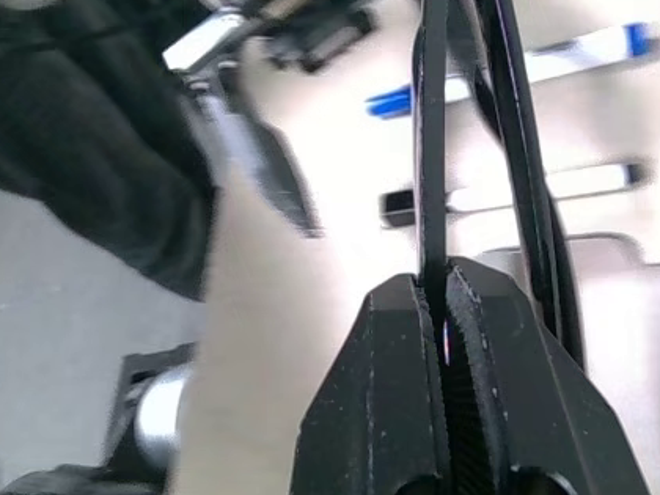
- how far away is the surface at [165, 201] from the camera in this shot
(Unit: cm) Round it. Leave out the unit.
= 102
- From the camera, how far is the surface at [524, 381]? (Unit: cm) Round it. Leave out the unit.
= 6
- I want to know how far the surface at [630, 294] is from the camera. (Unit: cm) Round it. Leave out the unit.
= 20
- need distance the surface at [524, 381] to the surface at [436, 5]
(Unit: cm) Round it. Leave out the unit.
= 7
- what is distance between the surface at [165, 201] and the surface at [626, 18]
(Unit: cm) Round it. Leave out the unit.
= 86
- Tell me the distance from the camera to the surface at [436, 5]. (Unit: cm) Round it. Leave out the unit.
= 10
